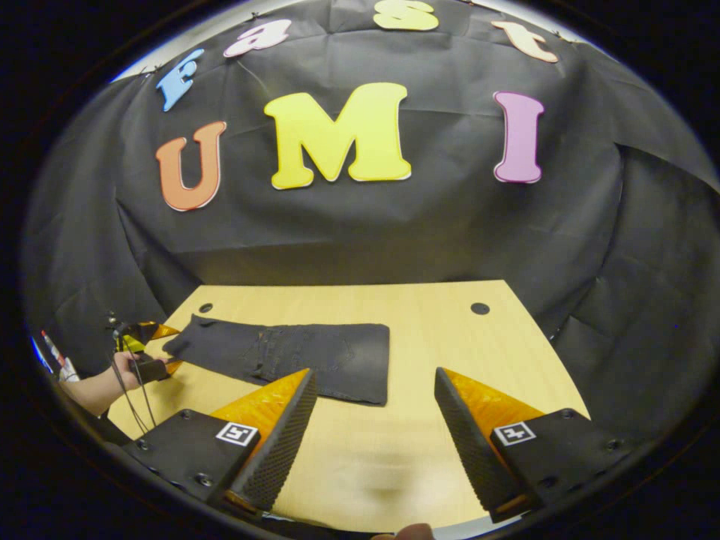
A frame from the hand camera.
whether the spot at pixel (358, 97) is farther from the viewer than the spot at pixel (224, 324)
No.

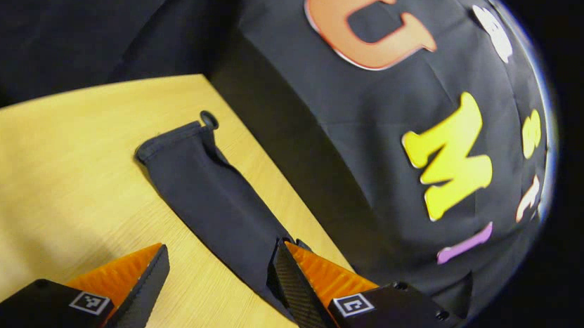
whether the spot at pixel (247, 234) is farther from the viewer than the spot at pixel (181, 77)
No.

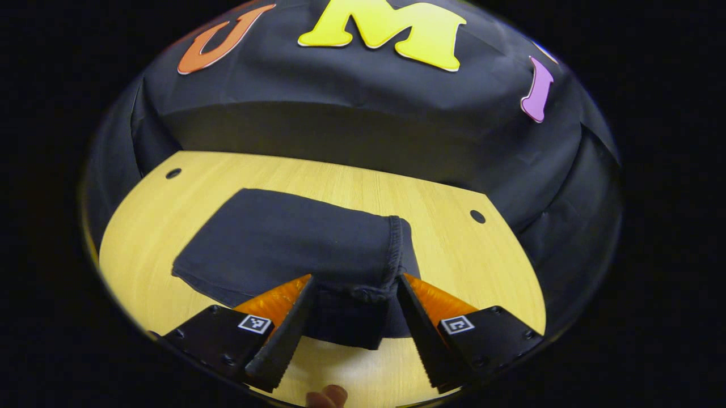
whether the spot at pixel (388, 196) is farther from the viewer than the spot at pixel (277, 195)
Yes.

